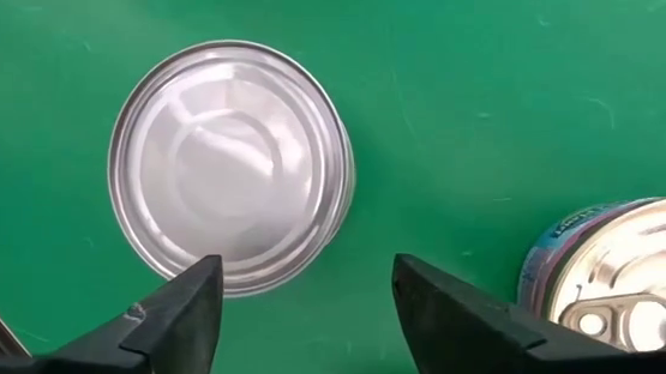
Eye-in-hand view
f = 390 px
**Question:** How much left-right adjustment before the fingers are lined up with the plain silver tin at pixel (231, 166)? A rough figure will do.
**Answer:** Left: 3 cm

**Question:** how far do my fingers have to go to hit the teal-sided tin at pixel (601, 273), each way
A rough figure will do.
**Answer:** Right: 9 cm / down: 1 cm / forward: 1 cm

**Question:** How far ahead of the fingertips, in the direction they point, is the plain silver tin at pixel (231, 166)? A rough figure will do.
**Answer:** 3 cm

